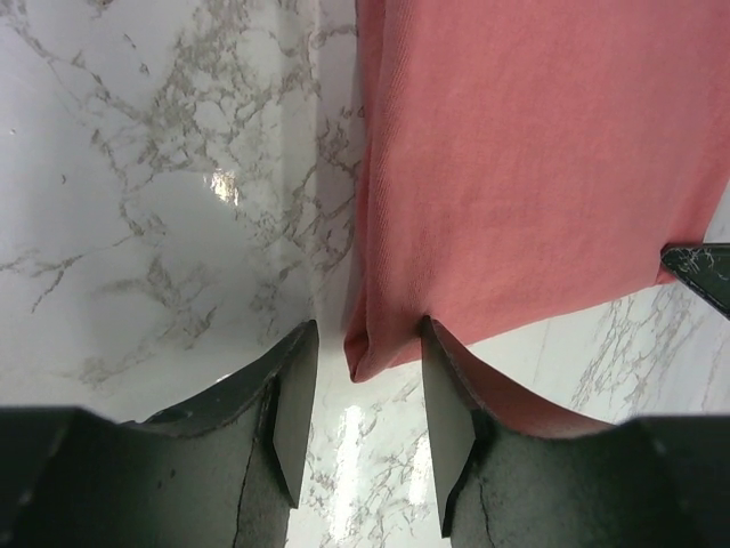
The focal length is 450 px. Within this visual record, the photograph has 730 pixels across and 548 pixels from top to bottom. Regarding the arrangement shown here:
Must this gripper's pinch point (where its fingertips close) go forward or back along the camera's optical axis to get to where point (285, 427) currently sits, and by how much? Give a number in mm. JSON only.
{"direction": "back", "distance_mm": 55}

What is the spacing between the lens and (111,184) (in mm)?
107

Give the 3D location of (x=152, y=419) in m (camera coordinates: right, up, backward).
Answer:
(-0.034, -0.023, -0.070)

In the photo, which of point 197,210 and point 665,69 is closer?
point 197,210

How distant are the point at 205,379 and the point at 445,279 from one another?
9.0cm

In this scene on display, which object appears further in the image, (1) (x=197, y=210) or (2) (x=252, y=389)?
(1) (x=197, y=210)

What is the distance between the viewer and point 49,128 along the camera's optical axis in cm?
9.7

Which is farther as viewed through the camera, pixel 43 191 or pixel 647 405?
pixel 647 405

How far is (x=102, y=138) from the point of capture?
103 millimetres

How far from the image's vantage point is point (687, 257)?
0.262 m

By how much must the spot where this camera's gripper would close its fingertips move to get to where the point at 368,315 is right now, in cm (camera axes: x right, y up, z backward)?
(0.1, 0.5, 0.0)

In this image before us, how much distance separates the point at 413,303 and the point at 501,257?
1.89 inches

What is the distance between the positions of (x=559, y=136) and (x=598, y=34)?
41 millimetres

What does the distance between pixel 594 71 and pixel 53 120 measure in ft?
0.614

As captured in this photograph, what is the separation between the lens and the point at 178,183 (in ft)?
0.379

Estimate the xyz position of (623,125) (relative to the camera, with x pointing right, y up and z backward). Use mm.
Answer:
(115, 69, -202)

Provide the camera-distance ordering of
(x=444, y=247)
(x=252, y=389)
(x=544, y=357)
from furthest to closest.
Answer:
1. (x=544, y=357)
2. (x=444, y=247)
3. (x=252, y=389)

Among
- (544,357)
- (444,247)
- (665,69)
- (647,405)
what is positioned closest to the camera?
(444,247)

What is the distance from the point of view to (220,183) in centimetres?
12.1

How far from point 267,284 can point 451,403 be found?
0.072m

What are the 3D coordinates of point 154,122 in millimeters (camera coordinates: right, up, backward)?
(-53, 37, -108)

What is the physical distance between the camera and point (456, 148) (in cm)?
15.2

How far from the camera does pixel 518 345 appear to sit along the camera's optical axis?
22.9cm

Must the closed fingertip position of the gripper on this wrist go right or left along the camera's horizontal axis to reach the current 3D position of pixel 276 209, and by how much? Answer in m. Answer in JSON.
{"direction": "left", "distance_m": 0.026}

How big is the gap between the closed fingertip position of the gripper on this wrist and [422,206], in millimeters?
46

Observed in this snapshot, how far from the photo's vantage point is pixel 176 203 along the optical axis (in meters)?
0.117
